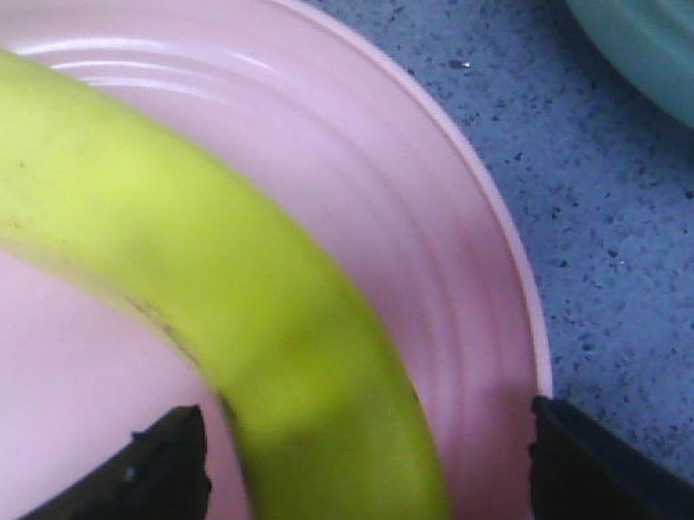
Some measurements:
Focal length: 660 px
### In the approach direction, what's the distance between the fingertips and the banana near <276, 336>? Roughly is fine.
Around 0.01 meters

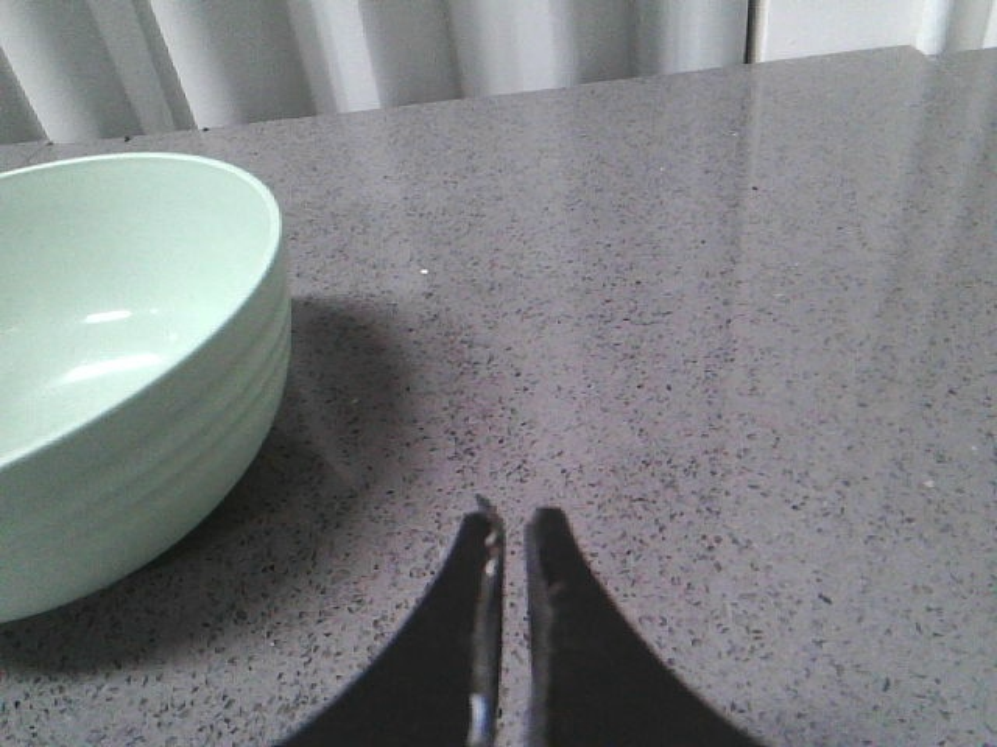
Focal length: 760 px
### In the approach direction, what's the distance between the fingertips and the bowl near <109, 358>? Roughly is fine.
Around 0.22 meters

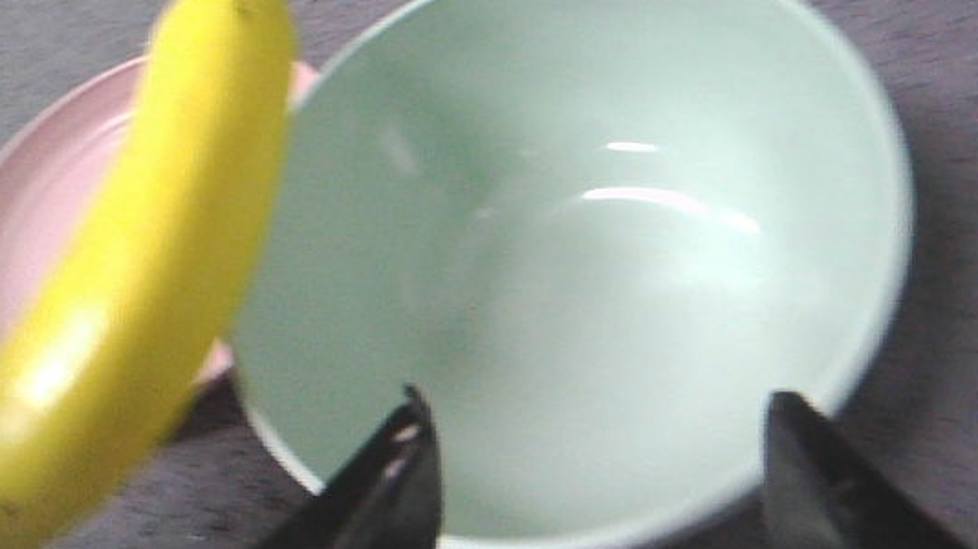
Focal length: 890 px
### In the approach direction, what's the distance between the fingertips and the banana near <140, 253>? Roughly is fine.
Around 0.09 meters

